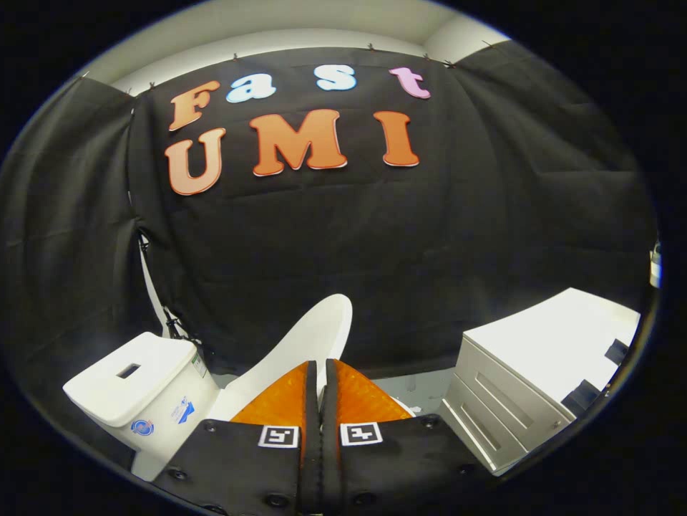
What's the depth to the point at x=513, y=263? Use centimetres. Format: JSON
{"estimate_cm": 114.4}
What's the camera depth reading for the point at x=408, y=362? Use centimetres. Format: JSON
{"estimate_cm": 126.5}
Depth reading at the point at x=201, y=277? Use centimetres. Format: JSON
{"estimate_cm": 106.7}
Say which is more distant from the camera: the point at x=508, y=238 or the point at x=179, y=136. Format: JSON
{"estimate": "point at x=508, y=238"}
